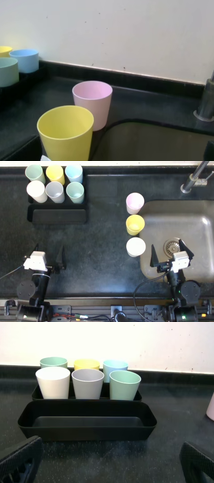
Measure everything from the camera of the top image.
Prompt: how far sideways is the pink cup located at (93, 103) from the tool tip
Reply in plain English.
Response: For the fingers to line up with the pink cup located at (93, 103), the hand should shift 58mm left.

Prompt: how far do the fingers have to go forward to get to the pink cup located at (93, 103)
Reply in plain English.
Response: In the gripper's forward direction, the gap from the tips to the pink cup located at (93, 103) measures 177mm.

